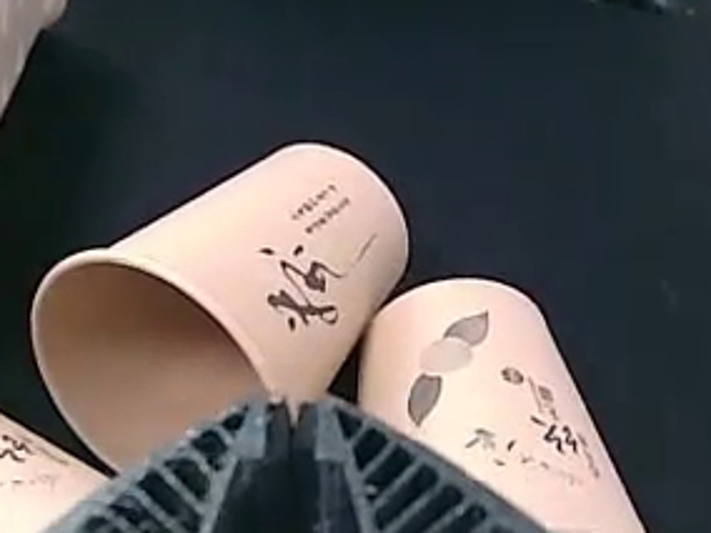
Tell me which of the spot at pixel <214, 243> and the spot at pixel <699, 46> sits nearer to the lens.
spot at pixel <214, 243>
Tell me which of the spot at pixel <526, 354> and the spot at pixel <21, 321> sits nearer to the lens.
spot at pixel <526, 354>
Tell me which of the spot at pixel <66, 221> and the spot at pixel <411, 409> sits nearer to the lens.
spot at pixel <411, 409>
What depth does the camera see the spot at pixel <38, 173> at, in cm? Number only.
34.7
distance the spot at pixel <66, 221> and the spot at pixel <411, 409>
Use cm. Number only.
14.0
